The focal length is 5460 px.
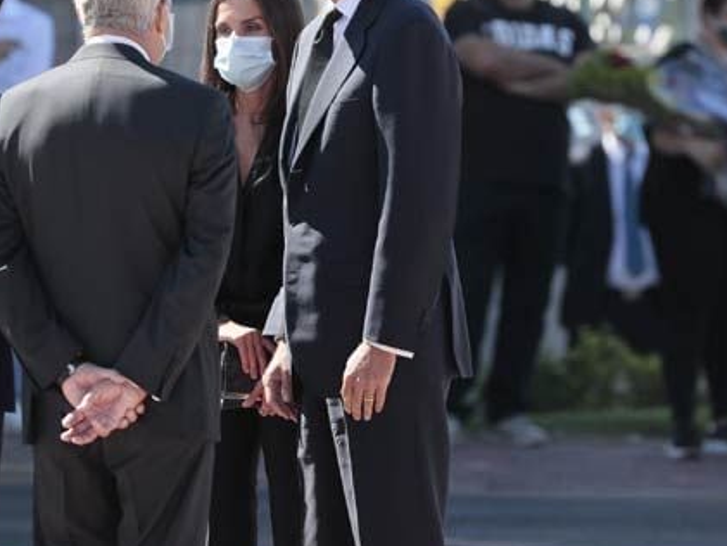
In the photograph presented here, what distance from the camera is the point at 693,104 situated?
23.5 meters

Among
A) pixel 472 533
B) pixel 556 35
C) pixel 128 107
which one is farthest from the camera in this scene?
pixel 556 35

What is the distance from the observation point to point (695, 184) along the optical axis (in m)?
23.7

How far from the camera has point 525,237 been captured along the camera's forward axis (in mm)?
24523

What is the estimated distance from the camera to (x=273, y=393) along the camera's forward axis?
535 inches

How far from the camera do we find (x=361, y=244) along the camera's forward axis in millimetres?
13040

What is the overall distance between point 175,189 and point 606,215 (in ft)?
66.9

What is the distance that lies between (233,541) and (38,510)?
1.42 metres

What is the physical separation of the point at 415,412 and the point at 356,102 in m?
0.76

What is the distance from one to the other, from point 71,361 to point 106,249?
0.28 metres

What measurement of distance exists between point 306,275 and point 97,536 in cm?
82

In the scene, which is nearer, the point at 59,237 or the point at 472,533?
the point at 59,237

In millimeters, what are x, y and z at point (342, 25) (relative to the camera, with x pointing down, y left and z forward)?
(-605, 51, 13313)

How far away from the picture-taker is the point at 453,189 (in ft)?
42.5

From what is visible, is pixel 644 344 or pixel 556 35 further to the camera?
pixel 644 344

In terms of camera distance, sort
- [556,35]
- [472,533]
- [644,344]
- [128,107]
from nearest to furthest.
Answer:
[128,107] < [472,533] < [556,35] < [644,344]

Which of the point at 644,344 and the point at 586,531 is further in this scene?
the point at 644,344

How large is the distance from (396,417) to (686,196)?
423 inches

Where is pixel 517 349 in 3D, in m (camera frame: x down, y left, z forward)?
(0.35, -0.70, 24.86)

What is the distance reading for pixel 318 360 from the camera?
13121mm

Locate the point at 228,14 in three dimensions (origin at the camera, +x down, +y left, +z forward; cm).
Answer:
(-68, 36, 1443)

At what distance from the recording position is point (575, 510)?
22.1 m

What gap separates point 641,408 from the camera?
28.9 metres
